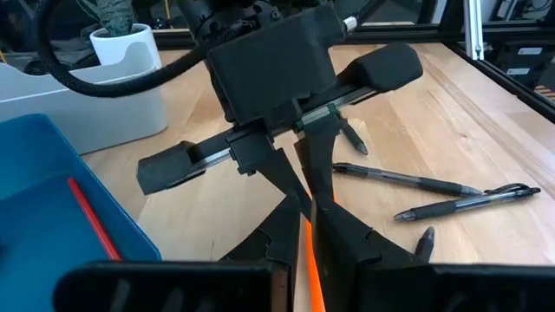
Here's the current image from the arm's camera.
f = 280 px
Query: A gripper sweeps horizontally across the image from the right edge to the left edge. Which does it pass first, the red pencil at (107, 243) or the black pen at (430, 185)?
Result: the black pen
Query: In a horizontally flipped copy of this image, which side of the red pencil at (107, 243) would the black pen at (430, 185) be on, right or left?
Result: left
